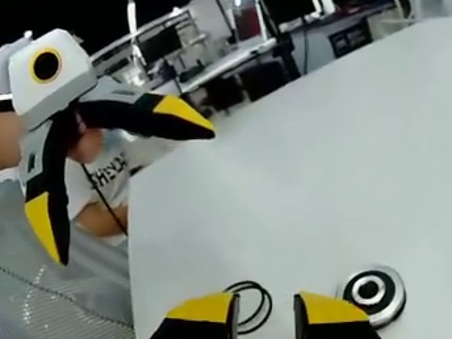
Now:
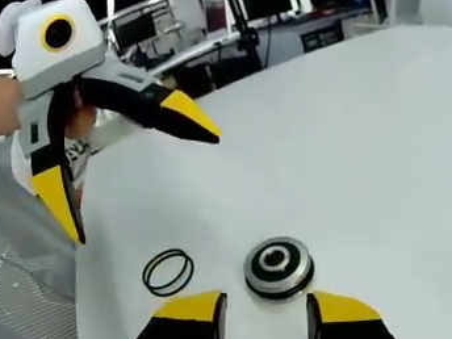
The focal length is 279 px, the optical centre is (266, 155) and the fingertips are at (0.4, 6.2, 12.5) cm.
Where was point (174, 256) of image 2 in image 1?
[249, 289]
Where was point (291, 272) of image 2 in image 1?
[387, 303]
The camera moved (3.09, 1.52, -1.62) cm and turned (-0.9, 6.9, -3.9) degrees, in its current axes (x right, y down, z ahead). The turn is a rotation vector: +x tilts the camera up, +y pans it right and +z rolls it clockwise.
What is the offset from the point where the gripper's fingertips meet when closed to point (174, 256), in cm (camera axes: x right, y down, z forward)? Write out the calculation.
Same point in image 1: (249, 289)
Lens distortion: too large to triangulate
Estimated depth: about 21.3 cm
Right of the camera: about -7.7 cm
Down from the camera: about 8.4 cm
From the fingertips = (right, down, depth) - fingertips = (-7.7, 8.4, 21.3) - (0.4, 6.2, 12.5) = (-8.1, 2.2, 8.8) cm
Would closing now pinch that exact spot? no
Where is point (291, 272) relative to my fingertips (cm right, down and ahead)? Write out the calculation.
Same point in image 1: (387, 303)
Lens distortion: too large to triangulate
Estimated depth: about 15.2 cm
Right of the camera: about 1.4 cm
Down from the camera: about 6.8 cm
From the fingertips = (right, down, depth) - fingertips = (1.4, 6.8, 15.2) - (0.4, 6.2, 12.5) = (1.0, 0.6, 2.7) cm
Would closing now pinch that exact spot? no
